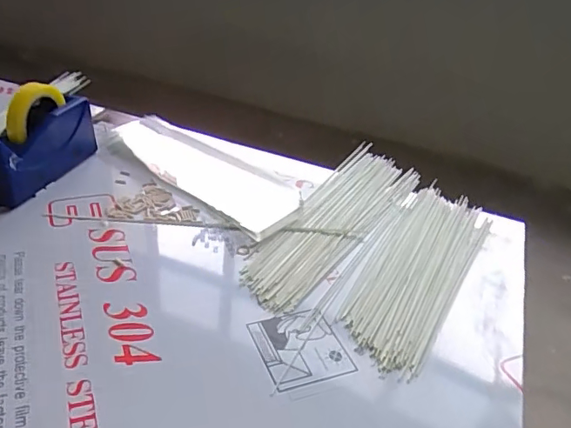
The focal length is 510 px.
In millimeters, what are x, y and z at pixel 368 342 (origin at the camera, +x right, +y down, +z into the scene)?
(91, 141, 561)

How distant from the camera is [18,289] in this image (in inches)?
22.80

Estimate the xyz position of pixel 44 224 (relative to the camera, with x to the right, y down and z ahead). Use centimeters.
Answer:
(-34.1, 1.4, 69.8)

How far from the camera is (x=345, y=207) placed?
0.801 metres

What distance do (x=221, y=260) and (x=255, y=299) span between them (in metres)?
0.097

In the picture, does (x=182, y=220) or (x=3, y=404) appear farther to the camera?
(x=182, y=220)

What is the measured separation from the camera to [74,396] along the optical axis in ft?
1.528

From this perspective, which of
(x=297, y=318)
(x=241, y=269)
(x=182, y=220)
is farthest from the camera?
(x=182, y=220)

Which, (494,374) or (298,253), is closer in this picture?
(494,374)

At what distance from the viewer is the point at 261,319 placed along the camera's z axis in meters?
0.577

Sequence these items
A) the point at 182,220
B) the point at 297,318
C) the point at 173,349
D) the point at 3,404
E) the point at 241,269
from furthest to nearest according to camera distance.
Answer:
the point at 182,220 > the point at 241,269 > the point at 297,318 > the point at 173,349 > the point at 3,404

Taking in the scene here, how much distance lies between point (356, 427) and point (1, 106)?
3.464ft

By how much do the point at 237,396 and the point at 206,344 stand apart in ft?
0.234

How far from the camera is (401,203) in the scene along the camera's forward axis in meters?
0.834

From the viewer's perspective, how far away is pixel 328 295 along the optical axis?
0.625 m

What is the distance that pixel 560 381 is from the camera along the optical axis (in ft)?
4.118

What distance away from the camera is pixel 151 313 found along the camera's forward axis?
0.565 meters

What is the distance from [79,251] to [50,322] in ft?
0.414

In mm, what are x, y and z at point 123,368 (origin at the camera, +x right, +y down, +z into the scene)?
(-163, 155, 499)

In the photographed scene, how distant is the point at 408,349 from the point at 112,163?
591mm

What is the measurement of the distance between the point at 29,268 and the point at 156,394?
260 millimetres

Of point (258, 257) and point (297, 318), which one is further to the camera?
point (258, 257)

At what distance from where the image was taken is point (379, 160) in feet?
3.113
